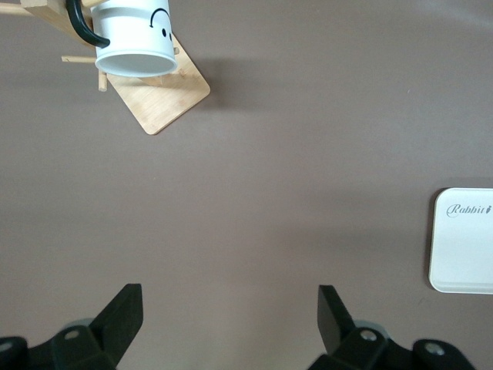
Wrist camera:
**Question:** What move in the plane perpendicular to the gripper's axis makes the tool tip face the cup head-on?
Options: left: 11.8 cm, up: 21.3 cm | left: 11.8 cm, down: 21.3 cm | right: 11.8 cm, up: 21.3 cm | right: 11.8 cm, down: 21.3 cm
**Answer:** left: 11.8 cm, up: 21.3 cm

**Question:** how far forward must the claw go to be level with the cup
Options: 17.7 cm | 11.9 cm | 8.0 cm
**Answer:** 17.7 cm

